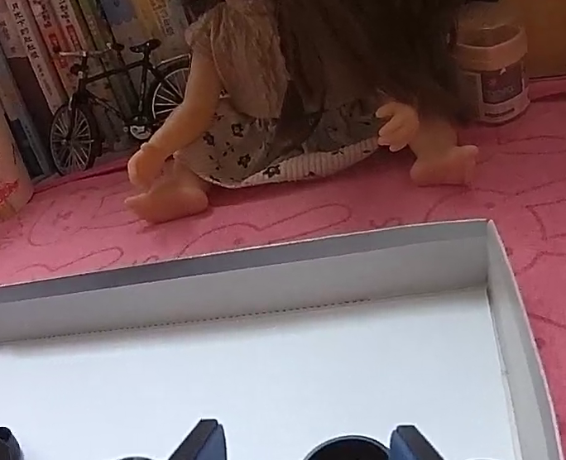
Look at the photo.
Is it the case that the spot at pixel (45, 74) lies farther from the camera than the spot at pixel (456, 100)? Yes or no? Yes.
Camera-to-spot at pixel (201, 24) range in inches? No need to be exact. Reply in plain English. I'd estimate 15 inches.
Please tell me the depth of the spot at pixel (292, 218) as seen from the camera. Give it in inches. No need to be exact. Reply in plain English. Roughly 14 inches.
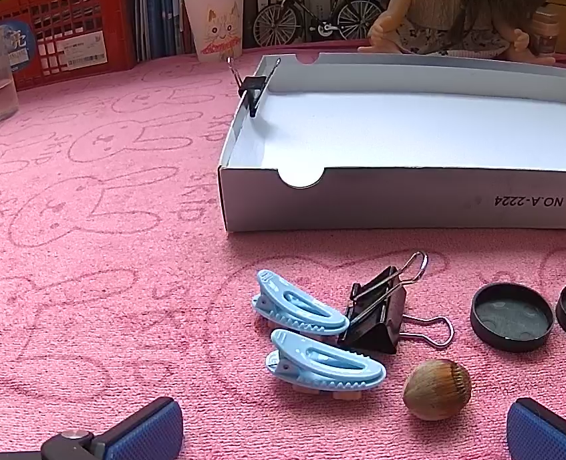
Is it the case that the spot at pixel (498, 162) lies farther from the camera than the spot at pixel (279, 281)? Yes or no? Yes.
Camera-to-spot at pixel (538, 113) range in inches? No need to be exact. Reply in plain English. I'd estimate 15 inches.
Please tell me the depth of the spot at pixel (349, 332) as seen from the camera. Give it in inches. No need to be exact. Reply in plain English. Roughly 7 inches.
